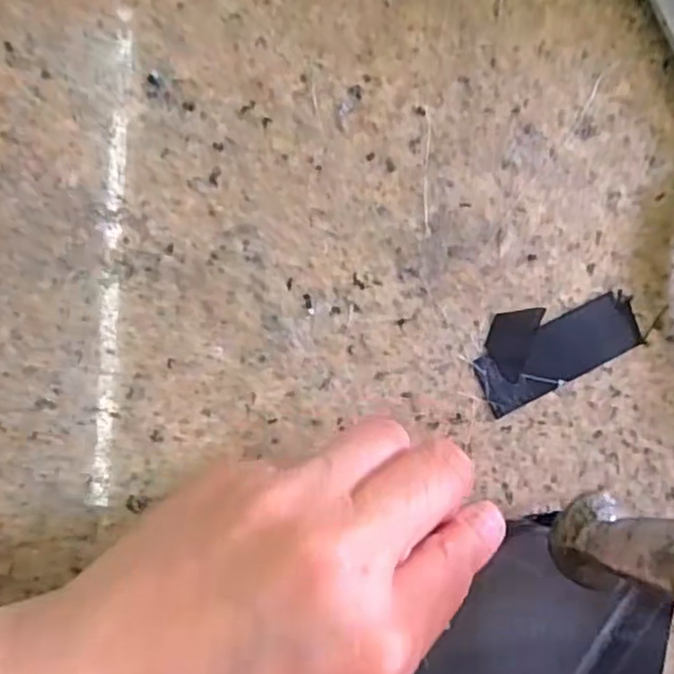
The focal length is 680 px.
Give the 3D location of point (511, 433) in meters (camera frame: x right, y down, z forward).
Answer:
(0.056, 0.031, 0.217)

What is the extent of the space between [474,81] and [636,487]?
143 mm

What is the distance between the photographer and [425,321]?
0.21 meters

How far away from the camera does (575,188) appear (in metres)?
0.22

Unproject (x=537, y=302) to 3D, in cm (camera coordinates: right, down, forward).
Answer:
(6.5, -1.1, 21.7)

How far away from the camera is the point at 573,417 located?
22.0 cm

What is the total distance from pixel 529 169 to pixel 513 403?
2.97 inches

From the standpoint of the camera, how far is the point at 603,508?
0.19 meters

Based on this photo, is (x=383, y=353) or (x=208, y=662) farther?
(x=383, y=353)

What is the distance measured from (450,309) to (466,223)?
28 mm

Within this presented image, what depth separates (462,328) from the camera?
215 mm

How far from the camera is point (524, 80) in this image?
8.63 inches

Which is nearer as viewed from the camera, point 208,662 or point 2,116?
point 208,662

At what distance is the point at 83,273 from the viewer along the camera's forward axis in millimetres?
205

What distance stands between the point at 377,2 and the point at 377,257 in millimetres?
79

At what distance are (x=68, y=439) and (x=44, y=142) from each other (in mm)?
86

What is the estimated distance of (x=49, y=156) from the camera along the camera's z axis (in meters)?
0.20

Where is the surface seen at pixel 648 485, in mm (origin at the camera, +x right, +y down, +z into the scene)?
(104, 50, 222)

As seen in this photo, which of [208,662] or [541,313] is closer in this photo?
[208,662]

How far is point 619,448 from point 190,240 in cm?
15.3

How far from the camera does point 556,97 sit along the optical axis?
220 millimetres
